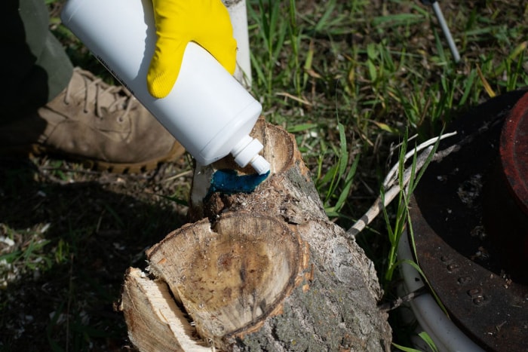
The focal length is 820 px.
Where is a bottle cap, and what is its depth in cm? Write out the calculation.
Location: (250, 154)
Opposite edges: (238, 142), (267, 171)
Size in the image = sqrt((267 - 238)^2 + (171 - 142)^2) = 41 px
Actual size ≈ 4.1 cm
Depth = focal length * actual size / size in the image = 820 * 4.1 / 41 = 82.0 cm
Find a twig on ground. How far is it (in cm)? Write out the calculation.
Location: (394, 179)
Opposite edges: (349, 235), (455, 131)
Size in the image = sqrt((455 - 349)^2 + (235 - 131)^2) = 148 px
Actual size ≈ 17.9 cm
Depth = focal length * actual size / size in the image = 820 * 17.9 / 148 = 99.2 cm
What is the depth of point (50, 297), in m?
1.082
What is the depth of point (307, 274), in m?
0.778
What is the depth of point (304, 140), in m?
1.219
